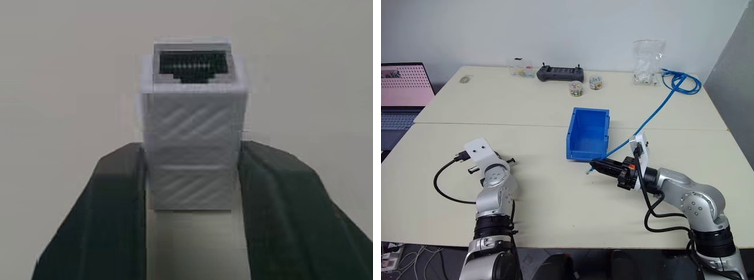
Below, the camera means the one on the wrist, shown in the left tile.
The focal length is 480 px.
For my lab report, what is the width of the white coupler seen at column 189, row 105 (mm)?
19 mm

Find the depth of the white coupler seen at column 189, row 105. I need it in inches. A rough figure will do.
3 in

